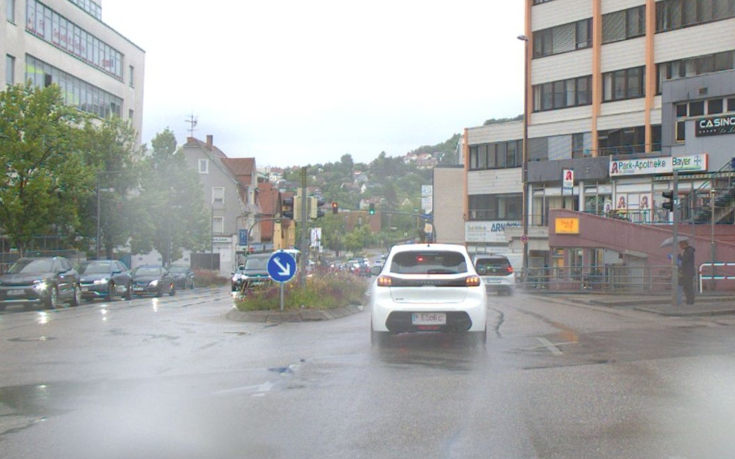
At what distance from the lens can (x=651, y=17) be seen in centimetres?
6979

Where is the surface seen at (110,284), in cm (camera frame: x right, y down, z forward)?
(-996, 202, 4367)

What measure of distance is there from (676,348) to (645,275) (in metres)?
32.9

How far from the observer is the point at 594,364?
13468 millimetres

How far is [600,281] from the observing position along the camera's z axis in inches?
1763

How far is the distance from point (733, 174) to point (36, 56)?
42675 millimetres

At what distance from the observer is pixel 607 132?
241 ft

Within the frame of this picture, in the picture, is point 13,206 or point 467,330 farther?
point 13,206

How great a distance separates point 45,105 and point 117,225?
16.3m

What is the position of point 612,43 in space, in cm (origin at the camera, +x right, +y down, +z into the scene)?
(1622, -1176, 7319)

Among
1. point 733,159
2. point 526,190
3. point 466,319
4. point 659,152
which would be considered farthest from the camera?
point 526,190

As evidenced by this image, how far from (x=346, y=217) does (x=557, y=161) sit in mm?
47976

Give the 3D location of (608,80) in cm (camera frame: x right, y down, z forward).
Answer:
(1618, -951, 7413)

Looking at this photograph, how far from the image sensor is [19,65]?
67619mm

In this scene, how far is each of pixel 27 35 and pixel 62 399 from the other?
62226 mm

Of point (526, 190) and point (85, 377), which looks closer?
point (85, 377)

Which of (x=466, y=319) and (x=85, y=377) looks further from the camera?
(x=466, y=319)

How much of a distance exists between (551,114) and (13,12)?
3633cm

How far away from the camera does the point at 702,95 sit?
58372 mm

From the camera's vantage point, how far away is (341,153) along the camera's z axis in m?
22.5

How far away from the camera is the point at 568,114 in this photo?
77164 mm

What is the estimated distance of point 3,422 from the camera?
9557mm

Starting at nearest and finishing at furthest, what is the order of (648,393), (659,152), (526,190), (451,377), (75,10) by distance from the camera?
(648,393) → (451,377) → (659,152) → (526,190) → (75,10)
